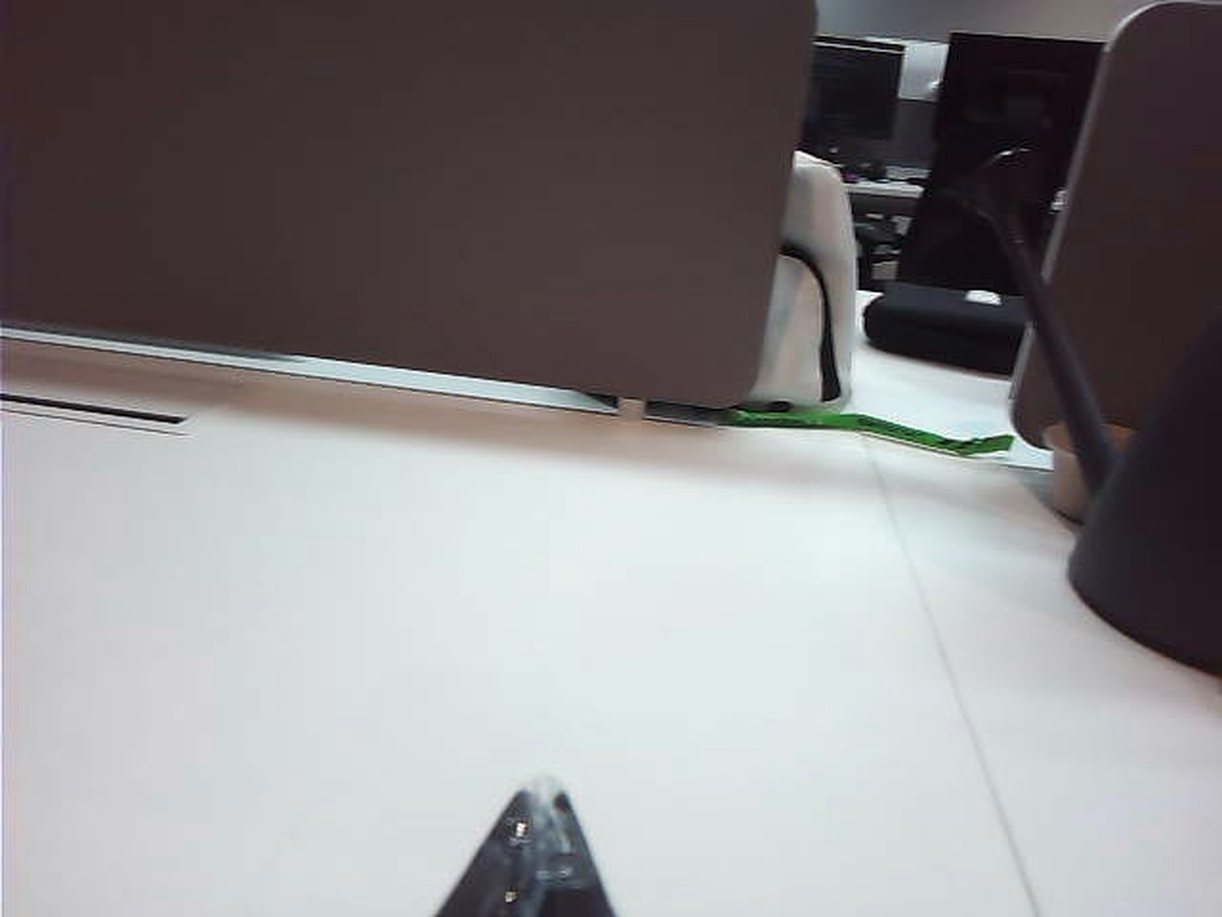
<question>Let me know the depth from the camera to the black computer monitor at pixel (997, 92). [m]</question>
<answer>around 2.934 m</answer>
